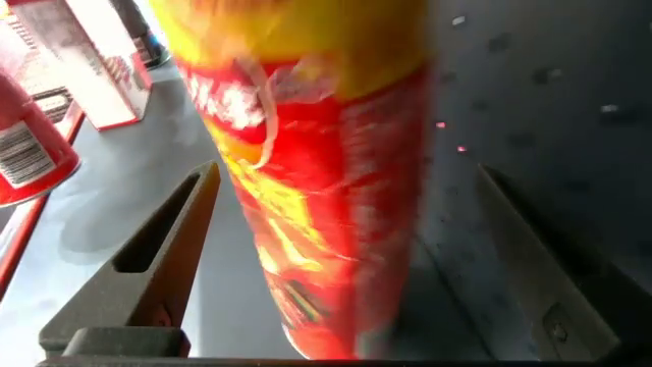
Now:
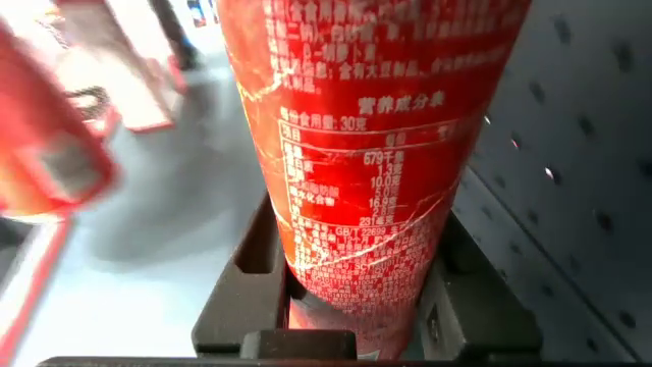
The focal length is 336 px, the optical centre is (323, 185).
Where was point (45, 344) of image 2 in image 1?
[14, 332]
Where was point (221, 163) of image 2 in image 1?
[189, 156]
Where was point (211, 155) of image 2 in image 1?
[179, 149]
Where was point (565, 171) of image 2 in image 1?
[479, 148]
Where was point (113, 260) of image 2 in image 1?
[82, 251]
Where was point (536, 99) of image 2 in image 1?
[454, 84]
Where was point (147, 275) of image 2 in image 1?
hidden
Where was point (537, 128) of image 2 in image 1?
[457, 111]
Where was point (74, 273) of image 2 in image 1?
[44, 266]
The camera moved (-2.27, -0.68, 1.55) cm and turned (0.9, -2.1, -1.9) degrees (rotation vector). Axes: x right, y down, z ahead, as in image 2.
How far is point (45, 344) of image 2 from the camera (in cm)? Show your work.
Same point in image 1: (14, 332)
Lens distortion: small
Corrected for the turn = (14, 332) rotated by (-0.9, 2.1, 1.9) degrees = (29, 324)
Disparity in y = 324 - 344 = -20 px
Pixels from centre = 324 - 185 = 139 px
Depth = (focal length * move down - pixels from centre * move ahead) / disparity = (336 * (-0.68) - 139 * 1.55) / (-20) = (-228.48 - 215.45) / (-20) = -443.93 / (-20) = 22.2 cm
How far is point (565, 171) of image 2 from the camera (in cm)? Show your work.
Same point in image 1: (479, 148)
Lens distortion: small
Corrected for the turn = (479, 148) rotated by (-0.9, 2.1, 1.9) degrees = (495, 158)
Disparity in x = 495 - 565 = -70 px
Pixels from centre = 495 - 323 = 172 px
Depth = (focal length * move right - pixels from centre * move ahead) / disparity = (336 * (-2.27) - 172 * 1.55) / (-70) = (-762.72 - 266.6) / (-70) = -1029.32 / (-70) = 14.7 cm
